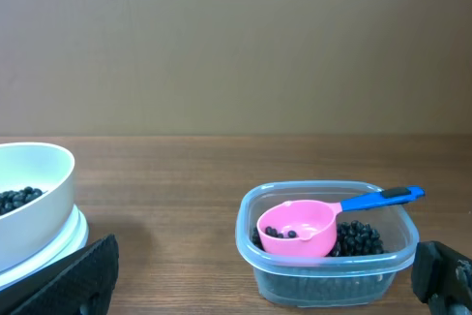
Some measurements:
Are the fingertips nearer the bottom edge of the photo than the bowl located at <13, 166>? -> Yes
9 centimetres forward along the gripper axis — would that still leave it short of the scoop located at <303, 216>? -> Yes
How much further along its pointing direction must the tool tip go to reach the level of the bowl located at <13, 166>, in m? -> Around 0.236 metres
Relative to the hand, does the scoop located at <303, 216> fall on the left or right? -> Right
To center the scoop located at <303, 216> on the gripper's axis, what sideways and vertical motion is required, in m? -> 0.031 metres to the right, 0.127 metres down
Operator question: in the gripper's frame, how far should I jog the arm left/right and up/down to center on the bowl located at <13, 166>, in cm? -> 29.6 centimetres to the left, 10.3 centimetres down
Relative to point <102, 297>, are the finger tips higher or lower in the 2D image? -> Higher
